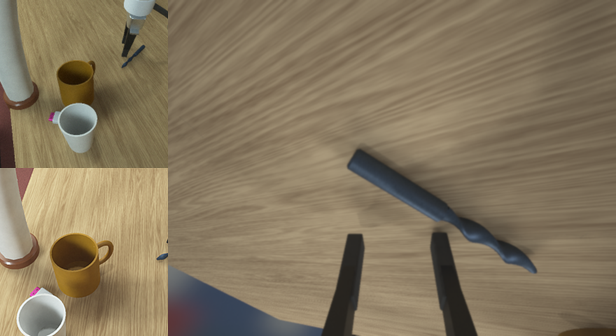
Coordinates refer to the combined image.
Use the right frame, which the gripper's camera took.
Need the farther of the surface at (489, 328) and the surface at (222, 69) from the camera.
the surface at (489, 328)
Could you check which is nearer to the camera, the surface at (308, 89) or the surface at (340, 180)?
the surface at (308, 89)
Can you tell how far the surface at (580, 315) is from the camera?
16.1 cm
